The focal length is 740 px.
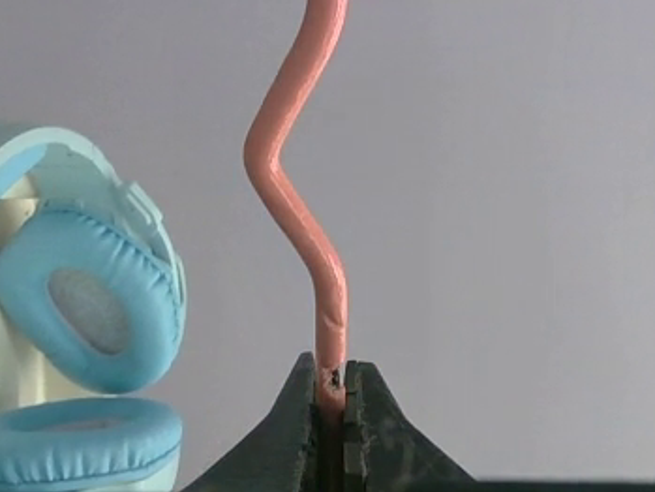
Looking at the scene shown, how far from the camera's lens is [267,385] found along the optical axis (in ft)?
2.055

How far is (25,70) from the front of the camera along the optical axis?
644mm

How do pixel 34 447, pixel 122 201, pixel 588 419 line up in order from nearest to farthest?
pixel 34 447, pixel 122 201, pixel 588 419

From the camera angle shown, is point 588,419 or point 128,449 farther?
point 588,419

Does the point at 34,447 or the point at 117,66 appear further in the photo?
the point at 117,66

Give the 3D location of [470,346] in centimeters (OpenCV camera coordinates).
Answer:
(12.2, 8.6, 62.1)

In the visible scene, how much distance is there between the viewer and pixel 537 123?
626 millimetres

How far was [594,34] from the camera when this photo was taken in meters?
0.628

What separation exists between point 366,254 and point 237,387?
0.520 ft

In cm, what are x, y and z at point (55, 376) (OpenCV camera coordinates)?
(-15.9, 7.7, 43.2)

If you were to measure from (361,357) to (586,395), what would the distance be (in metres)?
0.196

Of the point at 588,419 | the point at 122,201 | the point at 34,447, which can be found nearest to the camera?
the point at 34,447

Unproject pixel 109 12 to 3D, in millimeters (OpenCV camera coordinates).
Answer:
(-185, -198, 644)

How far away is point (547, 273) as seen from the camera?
62.1 cm

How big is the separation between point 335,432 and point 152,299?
278 millimetres

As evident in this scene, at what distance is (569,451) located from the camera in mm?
616

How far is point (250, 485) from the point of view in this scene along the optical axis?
0.277 feet

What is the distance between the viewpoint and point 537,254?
622 millimetres

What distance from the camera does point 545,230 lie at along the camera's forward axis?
0.623m

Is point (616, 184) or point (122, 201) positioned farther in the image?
point (616, 184)

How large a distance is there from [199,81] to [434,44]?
0.202 m

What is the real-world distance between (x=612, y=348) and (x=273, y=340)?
11.45 inches
